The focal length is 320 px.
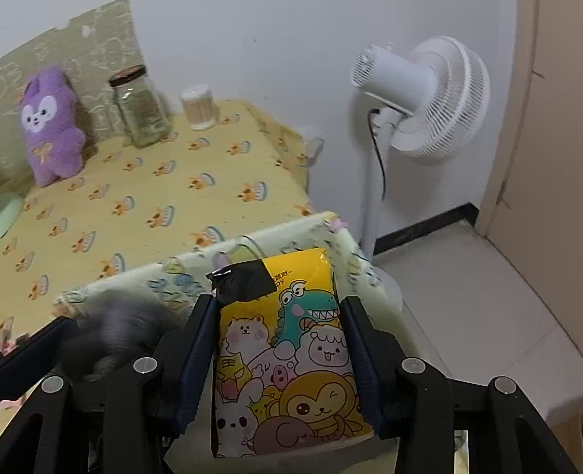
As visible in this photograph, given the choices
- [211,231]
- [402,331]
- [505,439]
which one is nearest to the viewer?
[505,439]

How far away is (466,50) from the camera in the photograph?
1.552 feet

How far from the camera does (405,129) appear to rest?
0.611 metres

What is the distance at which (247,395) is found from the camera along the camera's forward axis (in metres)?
0.091

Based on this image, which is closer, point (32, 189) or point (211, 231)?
point (211, 231)

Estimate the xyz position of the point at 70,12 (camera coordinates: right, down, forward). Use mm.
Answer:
(-414, -421, 381)

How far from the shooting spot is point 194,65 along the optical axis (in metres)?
0.557

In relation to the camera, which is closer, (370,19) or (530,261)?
(370,19)

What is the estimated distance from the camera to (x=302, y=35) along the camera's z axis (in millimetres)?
585

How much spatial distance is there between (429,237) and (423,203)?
213mm

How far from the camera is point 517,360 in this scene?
837mm

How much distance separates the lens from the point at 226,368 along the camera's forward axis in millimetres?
99

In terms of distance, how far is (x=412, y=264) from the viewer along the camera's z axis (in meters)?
1.174

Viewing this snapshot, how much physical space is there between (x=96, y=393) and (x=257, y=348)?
0.053 m

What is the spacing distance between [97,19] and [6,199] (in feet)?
1.306

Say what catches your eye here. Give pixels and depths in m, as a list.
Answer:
- yellow cartoon-animal packet [285,362]: 0.094 m
- box [176,268]: 0.184 m

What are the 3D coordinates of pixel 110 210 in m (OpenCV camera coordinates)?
(-0.254, -0.036, 0.399)

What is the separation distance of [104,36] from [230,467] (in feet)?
2.228
